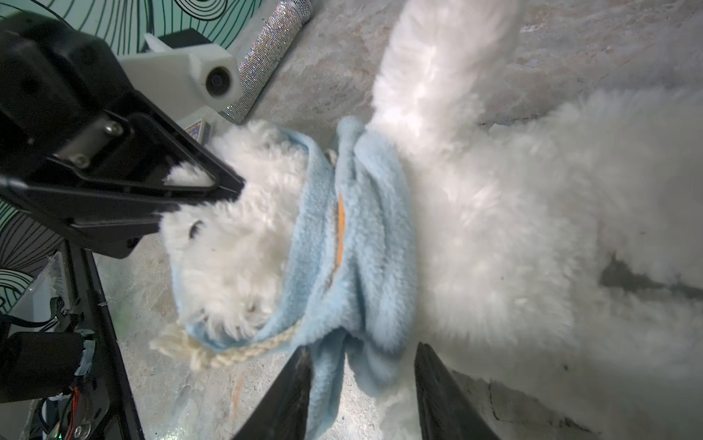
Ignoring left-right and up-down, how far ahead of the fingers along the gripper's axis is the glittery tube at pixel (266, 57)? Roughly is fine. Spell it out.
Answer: Thirty-seven centimetres
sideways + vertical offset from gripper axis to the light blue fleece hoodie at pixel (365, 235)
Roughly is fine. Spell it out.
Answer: Right by zero centimetres and up by four centimetres
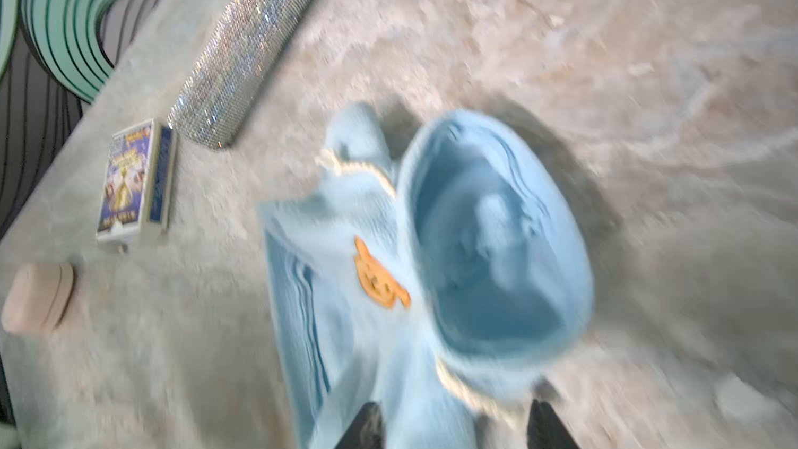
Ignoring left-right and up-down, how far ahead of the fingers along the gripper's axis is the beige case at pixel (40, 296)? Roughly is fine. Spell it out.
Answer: Eighteen centimetres
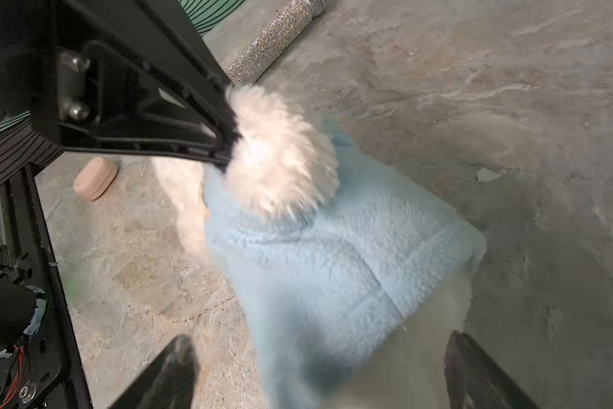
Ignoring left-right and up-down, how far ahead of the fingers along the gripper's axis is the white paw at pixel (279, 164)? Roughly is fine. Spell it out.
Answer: Four centimetres
